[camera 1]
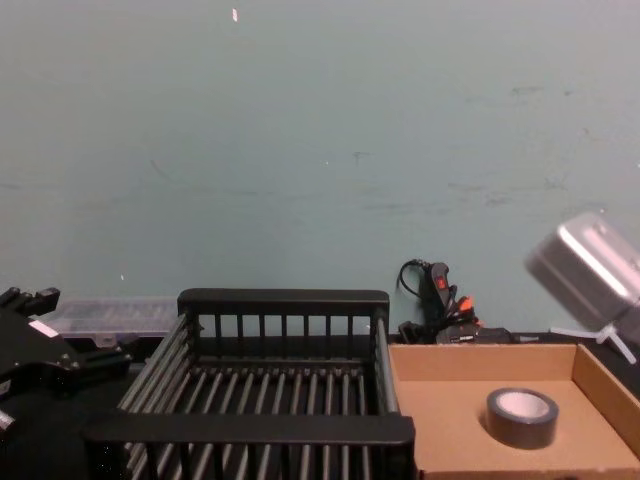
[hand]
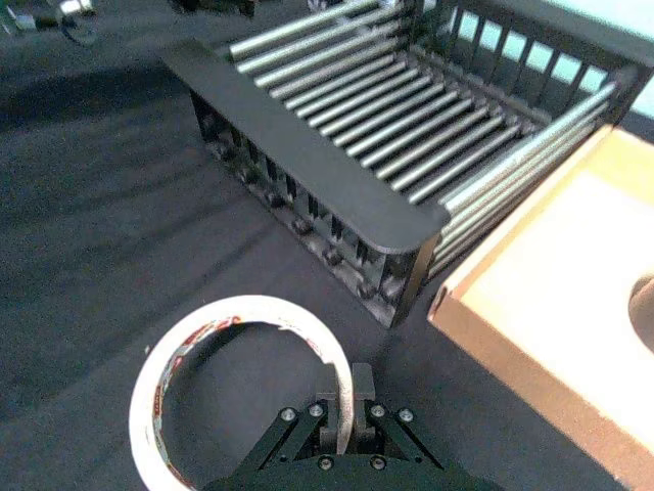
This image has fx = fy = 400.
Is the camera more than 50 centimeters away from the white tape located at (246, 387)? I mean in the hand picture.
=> no
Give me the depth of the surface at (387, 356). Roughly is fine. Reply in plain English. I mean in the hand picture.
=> The estimated depth of the surface at (387, 356) from the camera is 23 centimeters.
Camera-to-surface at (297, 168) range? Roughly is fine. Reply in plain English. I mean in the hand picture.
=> Measured from the camera, the surface at (297, 168) is 19 centimeters away.
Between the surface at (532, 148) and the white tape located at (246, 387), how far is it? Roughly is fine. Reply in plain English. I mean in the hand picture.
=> Going straight from the white tape located at (246, 387) to the surface at (532, 148) covers 20 centimeters.
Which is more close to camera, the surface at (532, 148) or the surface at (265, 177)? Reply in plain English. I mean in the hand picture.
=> The surface at (532, 148) and the surface at (265, 177) differ in depth, and the closer of them is the surface at (532, 148).
